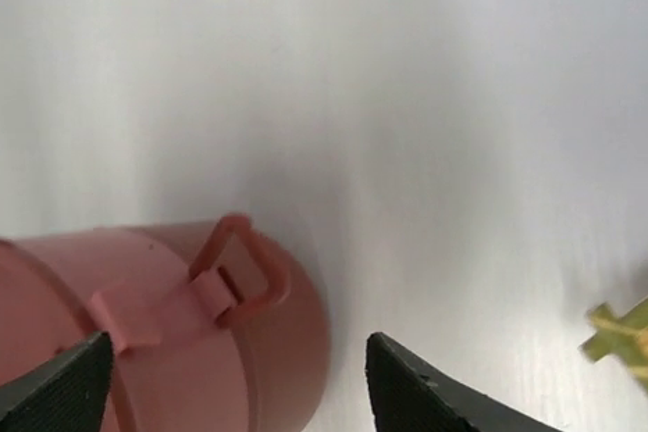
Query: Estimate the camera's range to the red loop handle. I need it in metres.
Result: 0.212m
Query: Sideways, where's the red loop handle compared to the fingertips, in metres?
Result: left 0.003m
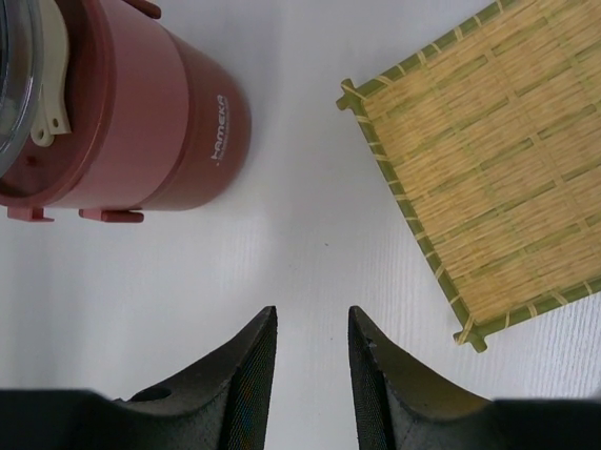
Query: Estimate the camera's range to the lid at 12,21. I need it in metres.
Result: 0.183m
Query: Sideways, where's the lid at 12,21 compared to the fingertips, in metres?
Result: left 0.134m
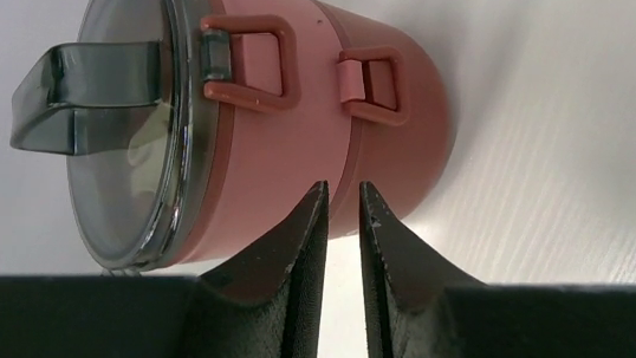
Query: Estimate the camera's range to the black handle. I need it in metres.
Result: 0.160m
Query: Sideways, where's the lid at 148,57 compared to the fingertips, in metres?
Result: left 0.069m
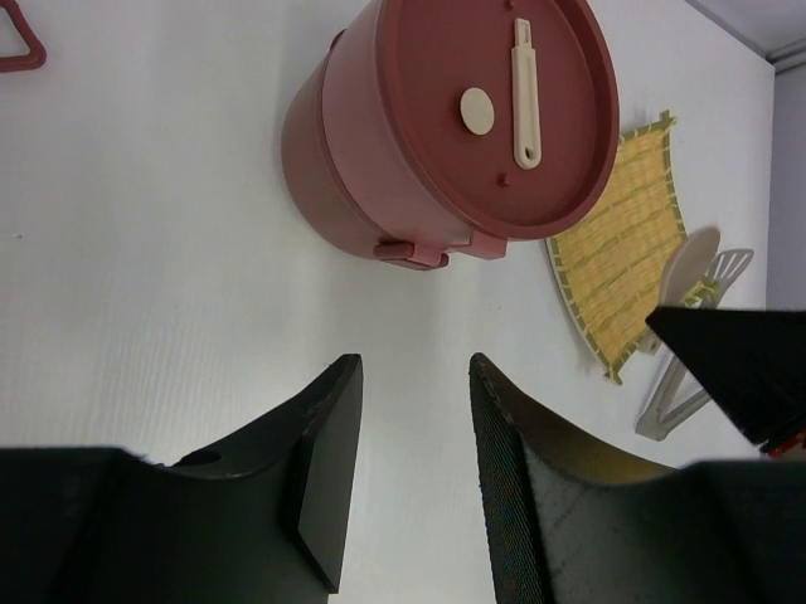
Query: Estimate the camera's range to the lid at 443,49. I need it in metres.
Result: 0.217m
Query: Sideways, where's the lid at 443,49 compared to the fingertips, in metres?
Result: right 0.013m
